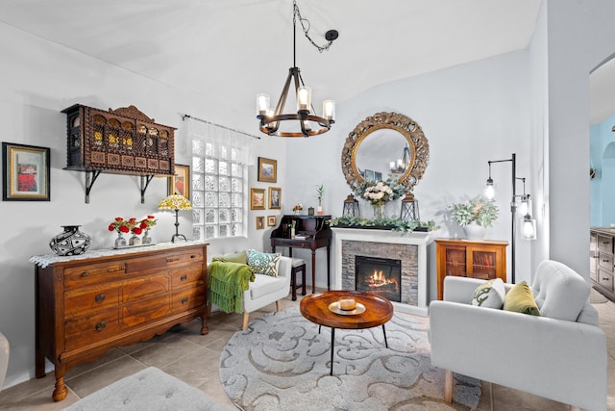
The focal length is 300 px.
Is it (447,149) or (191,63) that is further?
(447,149)

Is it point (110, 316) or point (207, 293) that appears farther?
point (207, 293)

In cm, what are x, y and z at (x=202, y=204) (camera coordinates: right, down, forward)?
(-134, -1, 377)

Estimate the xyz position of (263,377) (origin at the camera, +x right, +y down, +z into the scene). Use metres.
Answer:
(-0.34, 1.35, 2.33)

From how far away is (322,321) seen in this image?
7.73 feet

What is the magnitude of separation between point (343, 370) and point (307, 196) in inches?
117

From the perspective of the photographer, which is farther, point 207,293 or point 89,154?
point 207,293

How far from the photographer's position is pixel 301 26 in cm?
290

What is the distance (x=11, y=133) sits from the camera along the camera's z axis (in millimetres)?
2314

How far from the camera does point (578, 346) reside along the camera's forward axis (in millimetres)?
1634

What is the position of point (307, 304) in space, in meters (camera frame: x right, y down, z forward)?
(0.00, 0.92, 2.76)

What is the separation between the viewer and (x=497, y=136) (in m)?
3.64

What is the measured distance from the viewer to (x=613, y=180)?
5578 millimetres

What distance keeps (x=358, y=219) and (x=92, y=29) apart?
11.3ft

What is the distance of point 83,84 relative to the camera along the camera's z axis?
8.84 ft

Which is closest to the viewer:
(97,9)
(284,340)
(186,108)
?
(97,9)

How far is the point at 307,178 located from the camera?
499 centimetres

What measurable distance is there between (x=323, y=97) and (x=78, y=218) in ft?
11.1

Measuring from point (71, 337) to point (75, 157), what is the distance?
1.43 metres

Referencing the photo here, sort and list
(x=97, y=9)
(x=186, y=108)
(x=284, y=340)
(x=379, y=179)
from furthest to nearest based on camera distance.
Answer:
(x=379, y=179) > (x=186, y=108) > (x=284, y=340) > (x=97, y=9)

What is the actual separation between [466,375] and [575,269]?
4.20ft

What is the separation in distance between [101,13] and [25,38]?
0.65 metres

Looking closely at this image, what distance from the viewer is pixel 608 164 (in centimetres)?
559
